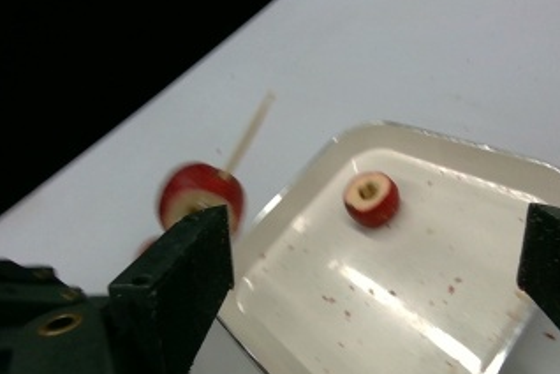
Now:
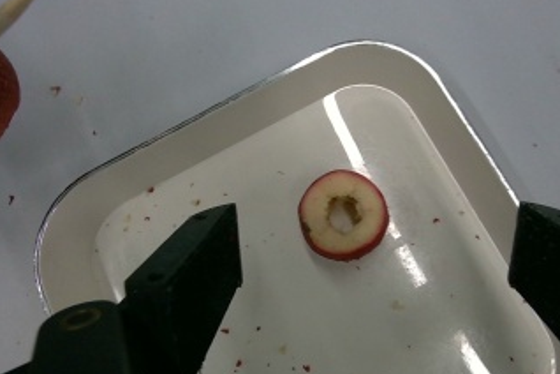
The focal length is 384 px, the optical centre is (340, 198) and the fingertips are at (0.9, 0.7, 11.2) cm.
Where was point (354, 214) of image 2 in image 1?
[373, 189]
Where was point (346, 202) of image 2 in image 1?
[367, 186]
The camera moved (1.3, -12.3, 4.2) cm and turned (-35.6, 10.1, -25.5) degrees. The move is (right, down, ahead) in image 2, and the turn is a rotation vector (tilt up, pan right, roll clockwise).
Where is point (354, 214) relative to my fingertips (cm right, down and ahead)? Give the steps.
In image 1: (373, 189)
Lens distortion: small
Corrected for the turn = (373, 189) rotated by (35.6, -10.1, 25.5) degrees = (368, -77)
Shift in y = -77 − 214 = -291 px
Pixels from centre = -77 − 198 = -275 px
Depth = (focal length × move down − pixels from centre × move ahead) ÷ shift = (384 × (-12.3) − (-275) × 4.2) ÷ (-291) = (-4723.2 − (-1155)) ÷ (-291) = -3568.2 ÷ (-291) = 12.3 cm
Right of the camera = (x − centre x) × depth ÷ focal length = (354 − 340) × 12.3 ÷ 384 = 0.4 cm
Down from the camera = (y − centre y) × depth ÷ focal length = (214 − 198) × 12.3 ÷ 384 = 0.5 cm
From the fingertips = (right, down, depth) − fingertips = (0.4, 0.5, 12.3) − (0.9, 0.7, 11.2) = (-0.5, -0.2, 1.1) cm
Between the fingers? maybe
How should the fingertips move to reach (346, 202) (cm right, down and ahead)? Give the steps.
In image 1: (367, 186)
Lens distortion: small
Corrected for the turn = (367, 186) rotated by (35.6, -10.1, 25.5) degrees = (364, -85)
Shift in y = -85 − 202 = -287 px
Pixels from centre = -85 − 198 = -283 px
Depth = (focal length × move down − pixels from centre × move ahead) ÷ shift = (384 × (-12.3) − (-283) × 4.2) ÷ (-287) = (-4723.2 − (-1188.6)) ÷ (-287) = -3534.6 ÷ (-287) = 12.3 cm
Right of the camera = (x − centre x) × depth ÷ focal length = (346 − 340) × 12.3 ÷ 384 = 0.2 cm
Down from the camera = (y − centre y) × depth ÷ focal length = (202 − 198) × 12.3 ÷ 384 = 0.1 cm
From the fingertips = (right, down, depth) − fingertips = (0.2, 0.1, 12.3) − (0.9, 0.7, 11.2) = (-0.7, -0.6, 1.1) cm
Between the fingers? maybe
